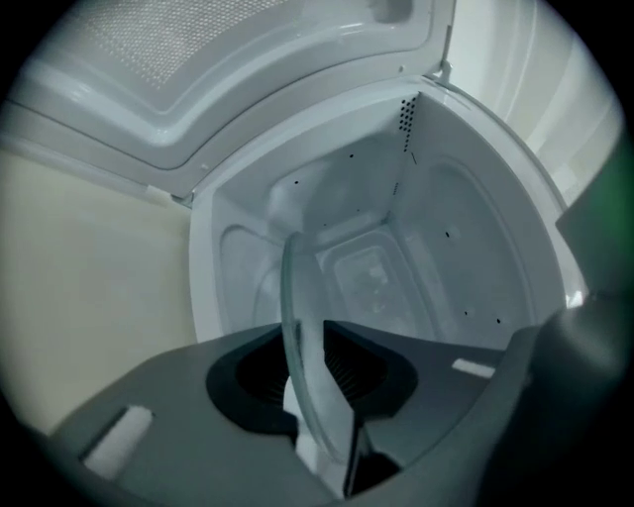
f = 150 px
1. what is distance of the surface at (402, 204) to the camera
approximately 20 centimeters
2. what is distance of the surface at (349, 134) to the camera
approximately 9 centimeters
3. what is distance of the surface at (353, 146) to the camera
approximately 11 centimeters
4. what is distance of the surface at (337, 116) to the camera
approximately 8 centimeters
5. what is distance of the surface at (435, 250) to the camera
approximately 18 centimeters
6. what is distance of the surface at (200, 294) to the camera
approximately 8 centimeters
